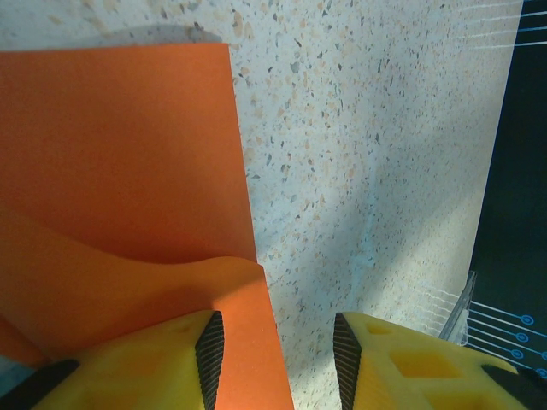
Query: I'd like to know how much farther the speckled beige table at column 367, row 171 is than pixel column 146, row 247 from where the camera is. Answer in cm.
Result: 8.6 centimeters.
Query: Using depth, how far is pixel column 422, row 114 from the speckled beige table at column 367, row 171, in cm?
Result: 7.7 centimeters.
Query: Find the distance between pixel column 128, row 20 and the camera. Answer in cm.
Result: 6.4 centimeters.
Query: Is pixel column 407, row 104 less than 8.5 centimeters out from the lens?
Result: No.
Query: What depth does the camera see pixel column 363, row 259 at, in cm?
Result: 18.0 centimeters.
Query: Is pixel column 277, row 78 nearer to the point the photo was taken from than pixel column 422, row 114?
Result: Yes.
Query: From the camera, how far is pixel column 420, row 122, in cm?
Result: 20.7 centimeters.
Query: Please compute the straight-line distance between pixel column 128, row 20 and pixel column 407, row 104. Answer in cm.
Result: 15.8 centimeters.
